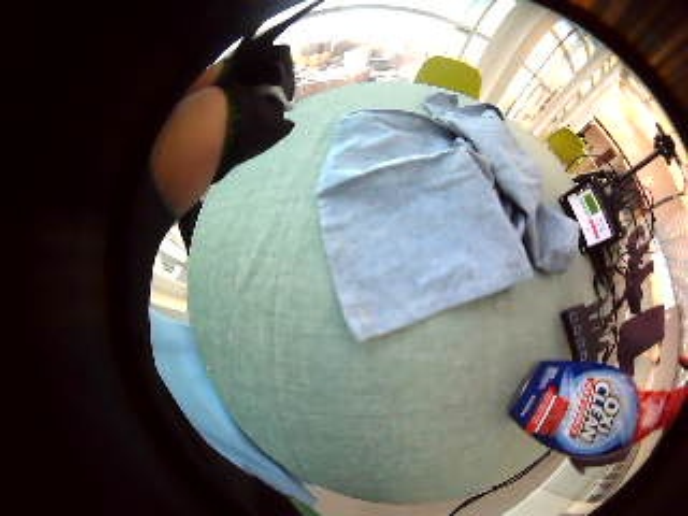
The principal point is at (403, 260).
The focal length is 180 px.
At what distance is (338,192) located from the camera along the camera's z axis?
0.576 feet

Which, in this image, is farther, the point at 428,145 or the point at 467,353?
the point at 428,145

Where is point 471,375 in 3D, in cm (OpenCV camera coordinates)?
(7.0, 11.8, 14.7)

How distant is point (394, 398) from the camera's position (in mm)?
128

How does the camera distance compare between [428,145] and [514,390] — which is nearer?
[514,390]

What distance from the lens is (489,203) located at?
0.16 metres

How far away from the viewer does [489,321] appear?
0.17m

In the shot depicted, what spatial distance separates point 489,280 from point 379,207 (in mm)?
130

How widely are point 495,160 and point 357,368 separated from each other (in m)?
0.28

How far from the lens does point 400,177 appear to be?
177mm

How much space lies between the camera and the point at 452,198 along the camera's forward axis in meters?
0.17

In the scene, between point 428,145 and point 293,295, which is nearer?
point 293,295

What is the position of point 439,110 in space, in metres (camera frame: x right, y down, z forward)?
(0.072, -0.299, 0.263)

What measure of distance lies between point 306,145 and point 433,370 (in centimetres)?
33.1

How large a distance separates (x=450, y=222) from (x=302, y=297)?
0.528 feet

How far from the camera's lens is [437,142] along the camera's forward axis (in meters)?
0.21

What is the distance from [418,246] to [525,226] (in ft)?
0.46

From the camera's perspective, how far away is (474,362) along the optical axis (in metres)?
0.15

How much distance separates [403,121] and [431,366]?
1.055ft

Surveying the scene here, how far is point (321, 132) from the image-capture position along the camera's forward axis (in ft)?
0.68

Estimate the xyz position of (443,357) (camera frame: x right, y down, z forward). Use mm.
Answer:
(39, 94, 150)
